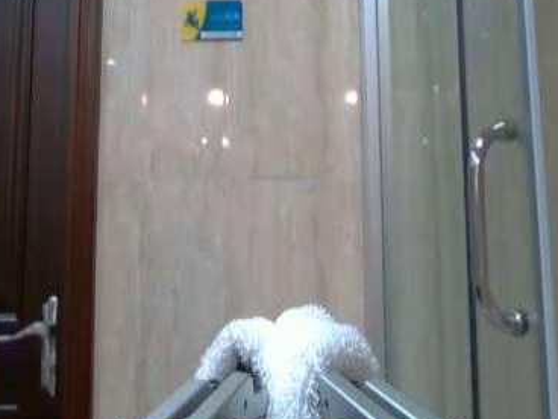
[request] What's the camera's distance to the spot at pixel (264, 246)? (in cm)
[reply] 94.9 cm
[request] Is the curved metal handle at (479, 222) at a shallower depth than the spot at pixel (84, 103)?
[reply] Yep
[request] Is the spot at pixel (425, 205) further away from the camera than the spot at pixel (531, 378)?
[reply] Yep
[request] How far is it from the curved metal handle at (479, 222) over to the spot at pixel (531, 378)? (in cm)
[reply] 12.3 cm
